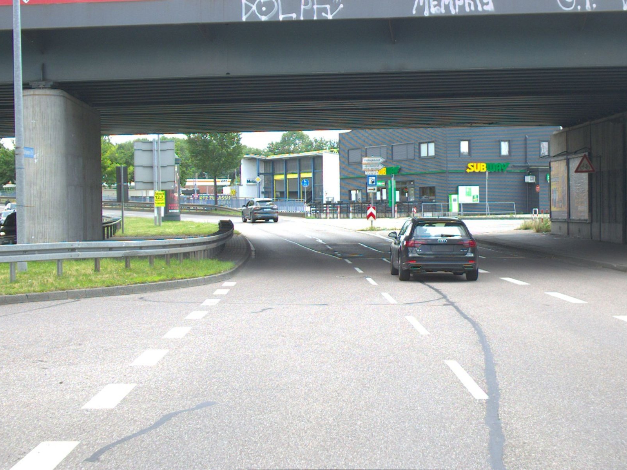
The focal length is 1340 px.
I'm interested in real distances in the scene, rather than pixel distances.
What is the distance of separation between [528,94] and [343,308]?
24.7 metres

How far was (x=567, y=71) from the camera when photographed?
120ft

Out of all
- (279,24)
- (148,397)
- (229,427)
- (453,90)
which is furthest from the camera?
(453,90)

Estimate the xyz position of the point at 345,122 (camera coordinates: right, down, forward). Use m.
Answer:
(1.33, -4.67, 56.08)

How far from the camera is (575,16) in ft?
110

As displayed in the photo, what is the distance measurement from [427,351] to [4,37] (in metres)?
25.5

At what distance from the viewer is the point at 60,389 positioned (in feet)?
38.9

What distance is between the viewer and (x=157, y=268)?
28.8m

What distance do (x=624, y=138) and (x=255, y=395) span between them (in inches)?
1606

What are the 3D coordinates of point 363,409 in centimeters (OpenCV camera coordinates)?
(39, 138, 1069)

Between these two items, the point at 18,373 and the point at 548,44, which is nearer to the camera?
the point at 18,373

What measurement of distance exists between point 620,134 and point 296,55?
60.2 feet

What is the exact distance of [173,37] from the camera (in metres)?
37.2

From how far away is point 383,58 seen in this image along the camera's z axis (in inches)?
1434

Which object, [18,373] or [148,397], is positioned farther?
[18,373]

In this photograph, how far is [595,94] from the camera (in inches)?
1770

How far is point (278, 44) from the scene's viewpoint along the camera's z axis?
36.8 metres

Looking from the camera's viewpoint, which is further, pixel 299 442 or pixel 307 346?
pixel 307 346

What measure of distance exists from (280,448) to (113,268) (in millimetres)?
20532

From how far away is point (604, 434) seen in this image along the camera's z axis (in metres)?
9.56

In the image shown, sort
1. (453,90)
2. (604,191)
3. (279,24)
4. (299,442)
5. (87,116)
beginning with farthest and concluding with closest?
1. (604,191)
2. (453,90)
3. (87,116)
4. (279,24)
5. (299,442)

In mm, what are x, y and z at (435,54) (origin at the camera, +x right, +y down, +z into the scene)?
(3303, -4856, 36294)

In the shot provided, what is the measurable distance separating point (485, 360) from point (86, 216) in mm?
25927
